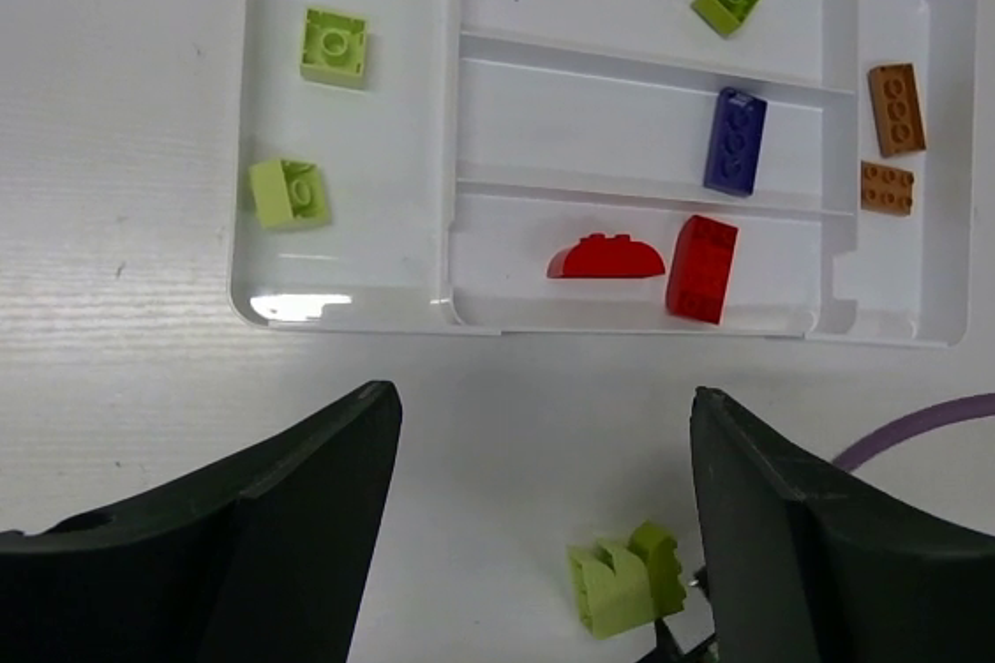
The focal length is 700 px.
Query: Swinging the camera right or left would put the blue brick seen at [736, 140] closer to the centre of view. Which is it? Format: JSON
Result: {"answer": "right"}
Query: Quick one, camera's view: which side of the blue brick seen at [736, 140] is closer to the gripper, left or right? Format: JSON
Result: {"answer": "left"}
